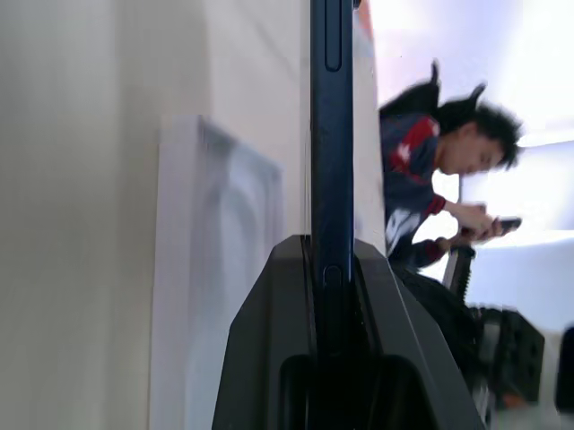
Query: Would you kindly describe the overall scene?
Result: The view appears turned sideways, with a black gripper in the foreground and a thin, dark blue object between its jaws. A white, box-like item sits on a pale surface to the left. On the right, the blurry background shows a seated person looking down at something in their hands.
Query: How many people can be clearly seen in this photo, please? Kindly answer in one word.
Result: One
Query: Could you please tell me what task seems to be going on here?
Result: The gripper seems to be holding a slim, dark blue device above a pale surface, perhaps to move it.
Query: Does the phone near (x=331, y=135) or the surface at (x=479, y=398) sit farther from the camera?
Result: For the phone near (x=331, y=135) versus the surface at (x=479, y=398), the deeper object is the surface at (x=479, y=398).
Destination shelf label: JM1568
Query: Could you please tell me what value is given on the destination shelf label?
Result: JM1568
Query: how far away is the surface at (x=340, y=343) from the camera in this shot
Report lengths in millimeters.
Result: The surface at (x=340, y=343) appears at a camera distance of 69 millimetres.
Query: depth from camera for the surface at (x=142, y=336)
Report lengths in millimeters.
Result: Looking through the camera, the surface at (x=142, y=336) is about 141 millimetres away.
